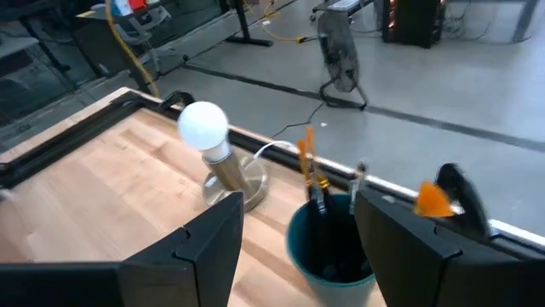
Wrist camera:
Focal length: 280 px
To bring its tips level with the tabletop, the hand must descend twenty-two centimetres.
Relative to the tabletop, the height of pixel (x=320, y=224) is nine centimetres.
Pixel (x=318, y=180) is thirteen centimetres above the tabletop.
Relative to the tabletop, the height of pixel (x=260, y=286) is zero centimetres.
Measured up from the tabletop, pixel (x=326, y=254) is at seven centimetres.
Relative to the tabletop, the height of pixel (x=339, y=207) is ten centimetres.
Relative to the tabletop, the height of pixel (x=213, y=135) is twelve centimetres.
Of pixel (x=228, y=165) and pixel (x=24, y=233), pixel (x=228, y=165) is higher.
